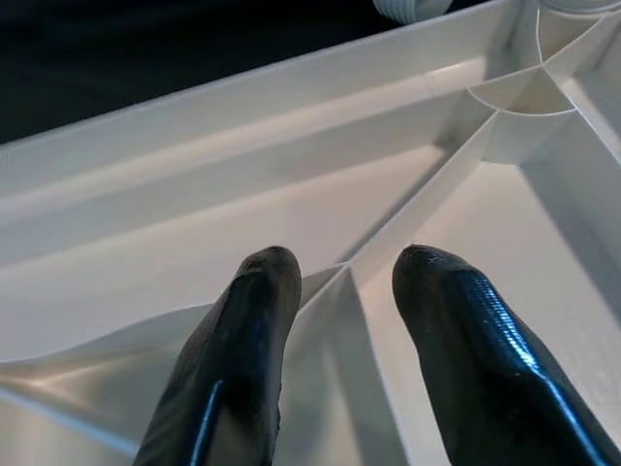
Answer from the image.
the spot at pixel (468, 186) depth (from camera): 15.9 cm
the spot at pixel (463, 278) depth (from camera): 7.3 cm
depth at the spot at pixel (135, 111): 17.7 cm
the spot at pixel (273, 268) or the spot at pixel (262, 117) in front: The spot at pixel (273, 268)
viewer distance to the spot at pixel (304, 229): 16.0 cm
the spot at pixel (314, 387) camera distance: 12.7 cm
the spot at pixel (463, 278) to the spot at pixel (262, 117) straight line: 14.1 cm
